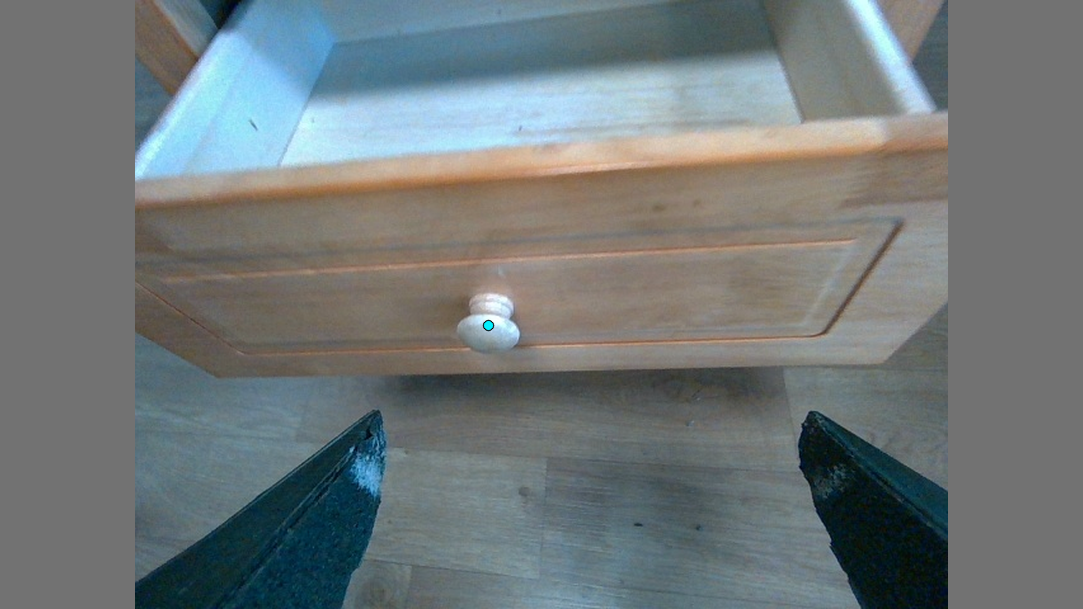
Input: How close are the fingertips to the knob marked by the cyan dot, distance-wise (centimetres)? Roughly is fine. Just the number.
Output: 10
